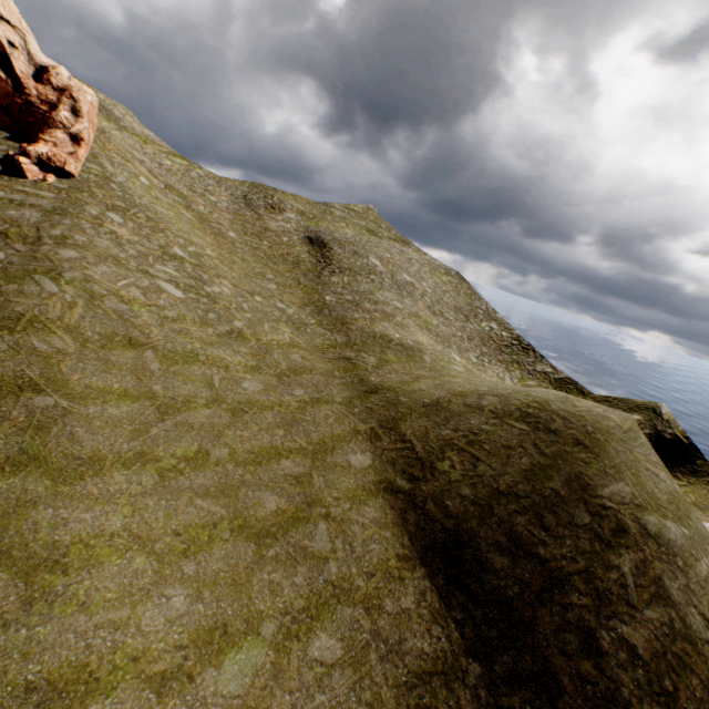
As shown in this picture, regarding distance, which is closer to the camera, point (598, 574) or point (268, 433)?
point (598, 574)

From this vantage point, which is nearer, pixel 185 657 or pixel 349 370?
pixel 185 657

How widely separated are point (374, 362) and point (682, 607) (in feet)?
57.4

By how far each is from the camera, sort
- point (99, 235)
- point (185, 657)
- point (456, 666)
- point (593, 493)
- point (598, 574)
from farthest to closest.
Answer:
point (99, 235)
point (593, 493)
point (598, 574)
point (456, 666)
point (185, 657)

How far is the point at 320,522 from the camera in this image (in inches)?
540

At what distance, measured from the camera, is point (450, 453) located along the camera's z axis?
1611 cm

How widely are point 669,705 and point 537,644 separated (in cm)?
381

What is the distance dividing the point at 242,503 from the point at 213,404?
511 cm

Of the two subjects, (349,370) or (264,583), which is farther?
(349,370)

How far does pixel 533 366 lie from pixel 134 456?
40234 mm

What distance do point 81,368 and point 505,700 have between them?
18.7 meters

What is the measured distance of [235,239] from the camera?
112 ft

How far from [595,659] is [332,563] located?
8.41m

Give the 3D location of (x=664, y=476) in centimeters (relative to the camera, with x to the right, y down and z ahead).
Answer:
(1372, 543, 1571)

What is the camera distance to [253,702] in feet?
31.0

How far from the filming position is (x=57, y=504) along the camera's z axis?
10.8m

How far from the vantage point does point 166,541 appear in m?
11.4

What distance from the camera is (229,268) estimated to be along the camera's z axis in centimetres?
2830

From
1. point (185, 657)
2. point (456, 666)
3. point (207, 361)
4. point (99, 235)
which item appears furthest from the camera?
point (99, 235)

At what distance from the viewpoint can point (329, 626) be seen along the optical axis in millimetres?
11227

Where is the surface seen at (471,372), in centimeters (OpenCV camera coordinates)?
(916, 143, 2780)

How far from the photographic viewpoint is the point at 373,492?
15180 millimetres

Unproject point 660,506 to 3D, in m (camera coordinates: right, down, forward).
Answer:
(12.39, 6.16, 14.34)
